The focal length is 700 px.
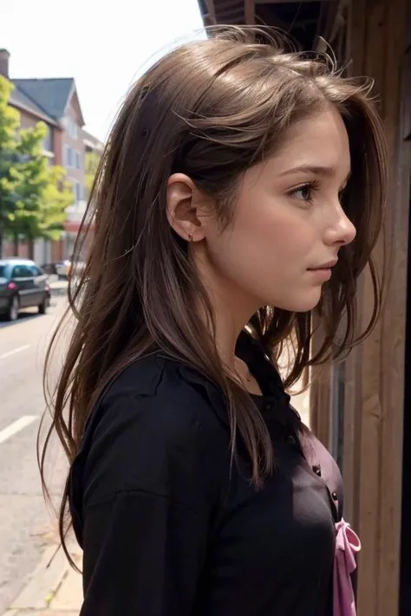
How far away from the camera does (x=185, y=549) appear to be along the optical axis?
3.15 ft

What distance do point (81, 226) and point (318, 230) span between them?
0.49 meters

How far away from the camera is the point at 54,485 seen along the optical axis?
558cm

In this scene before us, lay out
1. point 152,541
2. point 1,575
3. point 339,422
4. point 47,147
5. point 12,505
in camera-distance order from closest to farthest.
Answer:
point 152,541, point 339,422, point 1,575, point 12,505, point 47,147

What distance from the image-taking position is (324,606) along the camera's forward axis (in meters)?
1.17

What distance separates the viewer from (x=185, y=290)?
3.79 feet

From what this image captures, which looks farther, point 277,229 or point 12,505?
point 12,505

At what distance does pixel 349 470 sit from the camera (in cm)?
270

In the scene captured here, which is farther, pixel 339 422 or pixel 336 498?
pixel 339 422

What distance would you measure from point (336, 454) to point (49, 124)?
41.6 metres

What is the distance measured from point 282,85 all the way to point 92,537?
0.75 m

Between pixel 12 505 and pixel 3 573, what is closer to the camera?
pixel 3 573

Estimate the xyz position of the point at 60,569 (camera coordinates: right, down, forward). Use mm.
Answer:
(-837, 1510, 4023)

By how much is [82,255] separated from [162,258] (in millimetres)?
312

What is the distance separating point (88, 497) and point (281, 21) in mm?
2921

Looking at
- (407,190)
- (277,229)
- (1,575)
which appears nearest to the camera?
(277,229)

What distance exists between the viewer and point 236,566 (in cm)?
100

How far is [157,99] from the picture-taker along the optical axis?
1.15 meters

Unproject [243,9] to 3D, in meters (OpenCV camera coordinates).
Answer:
(0.17, -1.38, 3.22)

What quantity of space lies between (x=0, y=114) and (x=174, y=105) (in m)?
27.3

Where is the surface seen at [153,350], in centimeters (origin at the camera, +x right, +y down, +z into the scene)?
(-8, 7, 111)

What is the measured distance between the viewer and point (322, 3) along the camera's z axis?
3238mm

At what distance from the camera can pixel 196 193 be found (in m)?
1.13
